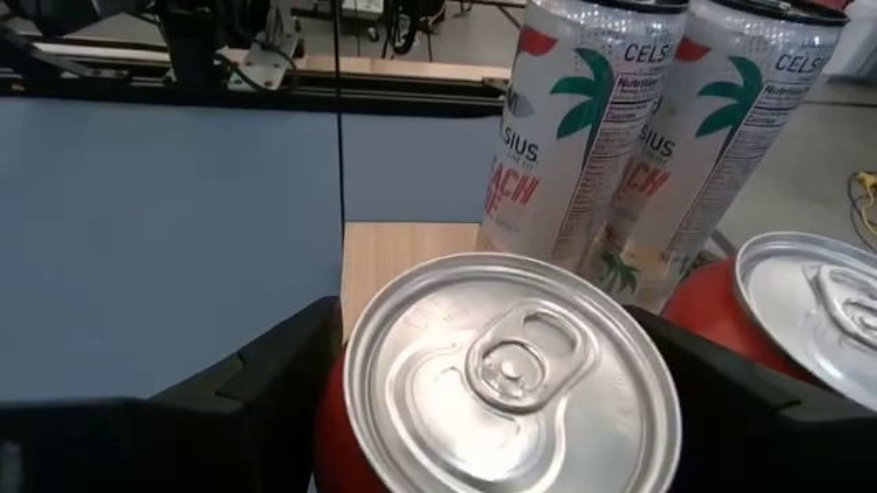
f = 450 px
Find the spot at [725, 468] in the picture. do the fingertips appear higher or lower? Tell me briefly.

The fingertips are higher in the picture.

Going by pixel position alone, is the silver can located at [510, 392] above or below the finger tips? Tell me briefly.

In the photo, the silver can located at [510, 392] is below the finger tips.

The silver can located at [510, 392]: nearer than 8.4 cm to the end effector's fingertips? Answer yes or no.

Yes.

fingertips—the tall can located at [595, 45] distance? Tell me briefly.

Close to 10.1 cm.

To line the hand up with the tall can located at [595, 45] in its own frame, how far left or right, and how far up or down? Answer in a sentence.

Go 3.9 cm to the right and 6.7 cm up.

